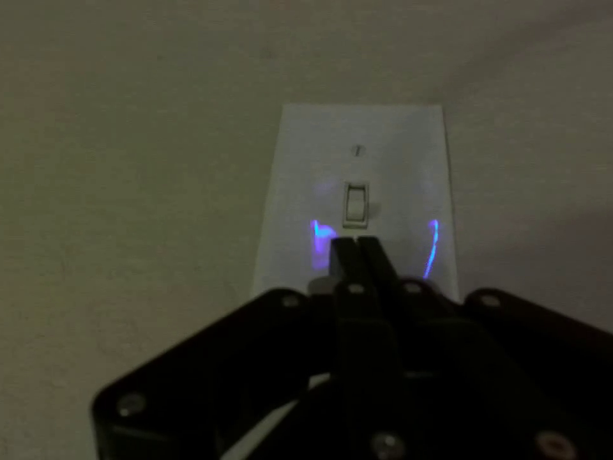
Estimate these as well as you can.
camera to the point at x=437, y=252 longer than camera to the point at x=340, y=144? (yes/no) No.
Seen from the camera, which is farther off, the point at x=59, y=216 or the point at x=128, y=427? point at x=59, y=216
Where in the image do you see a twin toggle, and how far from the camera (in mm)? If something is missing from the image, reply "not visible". not visible
